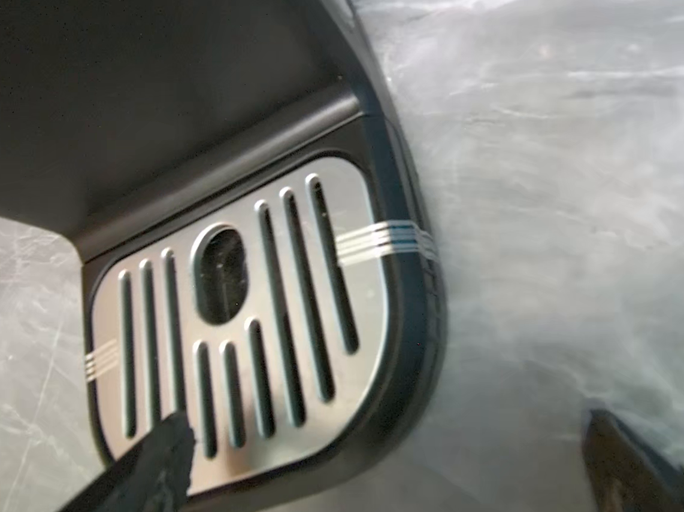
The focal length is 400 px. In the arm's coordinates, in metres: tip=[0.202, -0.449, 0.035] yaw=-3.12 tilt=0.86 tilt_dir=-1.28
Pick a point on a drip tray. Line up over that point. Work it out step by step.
Drip tray: at (242, 317)
Going straight down, the gripper lands at: (396, 431)
Error right in the image ≈ -0.042 m
Error up in the image ≈ 0.026 m
Image right, in the arm's axes = (cos(yaw), sin(yaw)) = (cos(-3.12), sin(-3.12)) = (-1.000, -0.022)
Image up, in the arm's axes = (-sin(yaw), cos(yaw)) = (0.022, -1.000)
Move = error right × image right + error up × image up = -0.042 × (-1.000, -0.022) + 0.026 × (0.022, -1.000) = (0.043, -0.025) m
New position = tip + move = (0.202, -0.449) + (0.043, -0.025) = (0.245, -0.474) m
Length of the move = √(0.043² + (-0.025)²) = 0.050 m
Lined up already (within 0.02 m)? 0.050 ≥ 0.02, so no
